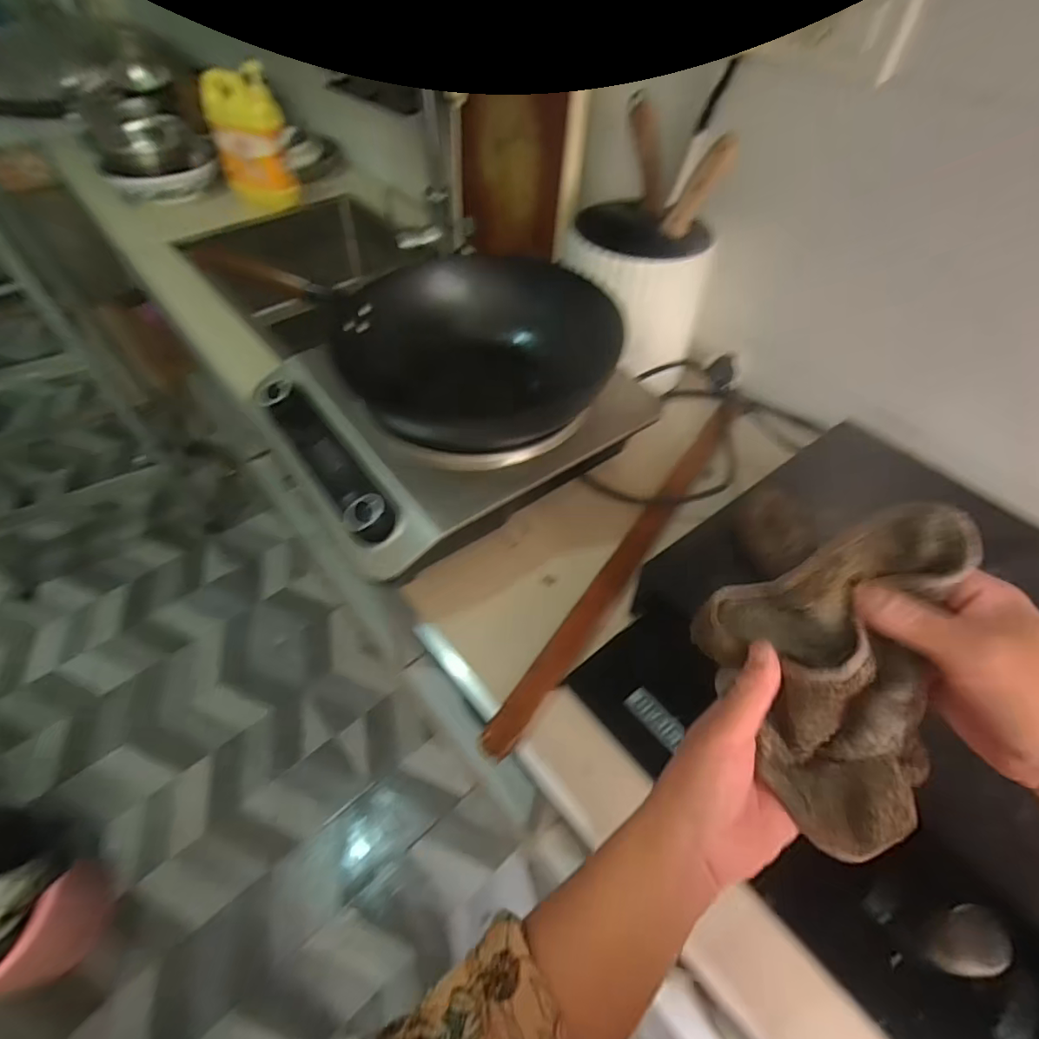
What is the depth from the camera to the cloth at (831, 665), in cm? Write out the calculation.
Edge pixels: (865, 517), (863, 862)
Real size parallel to the image plane ≈ 17.1 cm
Apparent size = sqrt((865 - 863)^2 + (862 - 517)^2) = 345 px
Focal length ≈ 540 px
Distance = focal length * real size / apparent size = 540 * 17.1 / 345 = 26.8 cm
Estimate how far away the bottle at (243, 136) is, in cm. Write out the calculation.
Edge pixels: (227, 68), (277, 211)
Real size parallel to the image plane ≈ 30.4 cm
Apparent size = sqrt((277 - 227)^2 + (211 - 68)^2) = 151 px
Distance = focal length * real size / apparent size = 540 * 30.4 / 151 = 108.7 cm
